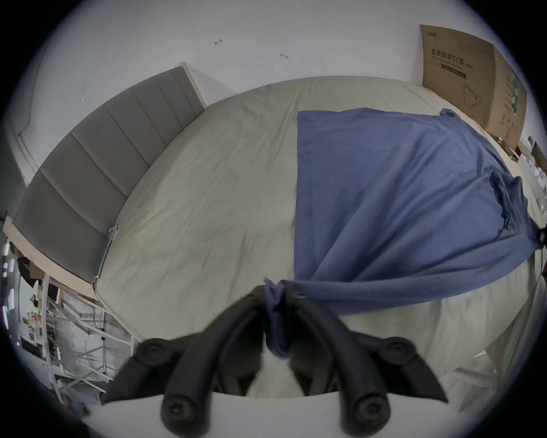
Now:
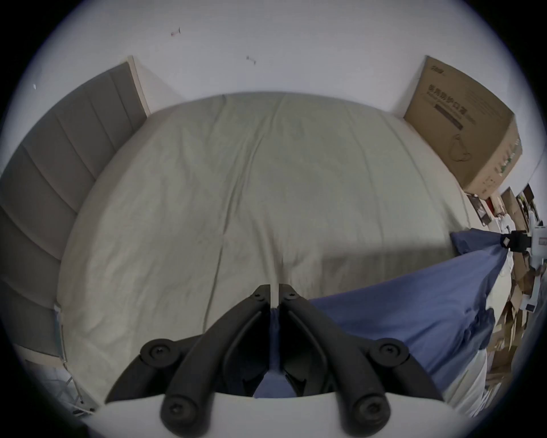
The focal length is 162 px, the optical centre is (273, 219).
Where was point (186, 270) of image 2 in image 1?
[261, 147]
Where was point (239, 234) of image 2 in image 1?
[299, 128]
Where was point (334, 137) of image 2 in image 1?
[358, 92]
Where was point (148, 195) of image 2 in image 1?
[225, 131]
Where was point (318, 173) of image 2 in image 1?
[349, 105]
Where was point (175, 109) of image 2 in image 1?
[230, 99]
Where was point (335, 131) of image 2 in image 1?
[359, 90]
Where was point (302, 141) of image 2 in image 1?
[334, 95]
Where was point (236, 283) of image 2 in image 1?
[299, 145]
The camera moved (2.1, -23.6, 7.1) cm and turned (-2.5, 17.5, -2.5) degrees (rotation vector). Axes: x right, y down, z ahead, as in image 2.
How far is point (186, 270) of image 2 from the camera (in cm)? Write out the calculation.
Match in image 1: (261, 147)
Lens distortion: too large to triangulate
Depth by eye ≈ 20.9 cm
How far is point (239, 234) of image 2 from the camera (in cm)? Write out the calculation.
Match in image 1: (299, 128)
Lens distortion: too large to triangulate
Depth by eye ≈ 24.1 cm
